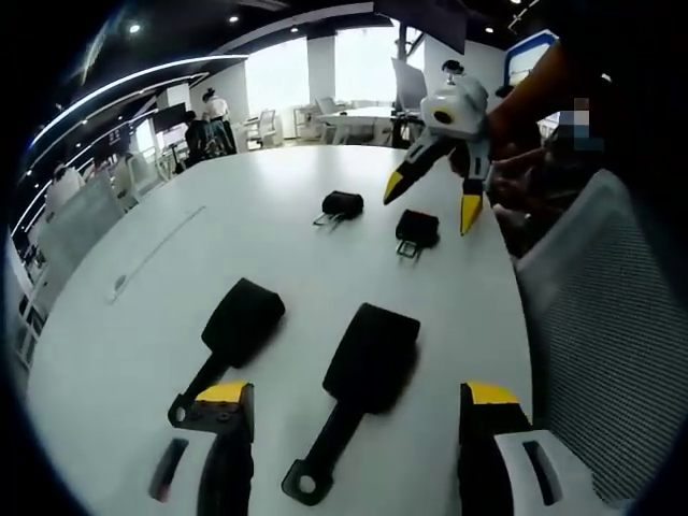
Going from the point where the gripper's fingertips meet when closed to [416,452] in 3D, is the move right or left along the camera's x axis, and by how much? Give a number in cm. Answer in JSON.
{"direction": "right", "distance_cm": 3.9}

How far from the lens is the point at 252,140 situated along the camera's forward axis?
350.9cm

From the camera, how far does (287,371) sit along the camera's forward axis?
0.539 feet

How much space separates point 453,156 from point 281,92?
16.776 feet

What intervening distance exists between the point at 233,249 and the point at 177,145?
376.7cm

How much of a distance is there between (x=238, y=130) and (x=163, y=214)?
405.3 cm

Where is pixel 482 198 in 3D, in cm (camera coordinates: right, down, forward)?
(15.7, -9.4, 23.6)

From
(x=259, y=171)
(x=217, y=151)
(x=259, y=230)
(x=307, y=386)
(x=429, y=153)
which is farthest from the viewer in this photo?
(x=217, y=151)

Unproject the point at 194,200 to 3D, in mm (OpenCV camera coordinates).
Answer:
(-385, -180, 427)

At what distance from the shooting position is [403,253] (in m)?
0.26

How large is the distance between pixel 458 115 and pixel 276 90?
205.38 inches

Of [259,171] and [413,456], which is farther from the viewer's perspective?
[259,171]

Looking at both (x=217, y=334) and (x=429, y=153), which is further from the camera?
(x=429, y=153)

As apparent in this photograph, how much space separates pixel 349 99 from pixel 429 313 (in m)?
4.59

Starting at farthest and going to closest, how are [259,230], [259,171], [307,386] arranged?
[259,171], [259,230], [307,386]

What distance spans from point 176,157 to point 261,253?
358.9 centimetres

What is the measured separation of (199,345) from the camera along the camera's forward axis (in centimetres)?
17.7

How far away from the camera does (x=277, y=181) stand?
1.443ft

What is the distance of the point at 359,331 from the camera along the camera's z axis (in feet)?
0.51

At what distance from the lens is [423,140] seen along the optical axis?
0.26 m

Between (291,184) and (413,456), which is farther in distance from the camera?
(291,184)

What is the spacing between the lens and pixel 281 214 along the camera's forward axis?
333 millimetres

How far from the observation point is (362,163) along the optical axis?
493mm

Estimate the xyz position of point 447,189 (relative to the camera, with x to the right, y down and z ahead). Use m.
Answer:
(0.180, -0.165, 0.391)

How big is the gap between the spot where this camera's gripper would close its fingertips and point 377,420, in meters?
0.05

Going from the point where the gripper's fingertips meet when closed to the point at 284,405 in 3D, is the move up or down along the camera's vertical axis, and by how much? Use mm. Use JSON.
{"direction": "down", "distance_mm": 39}

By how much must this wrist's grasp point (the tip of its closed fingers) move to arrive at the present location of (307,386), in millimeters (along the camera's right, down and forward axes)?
(-38, 26, 40)
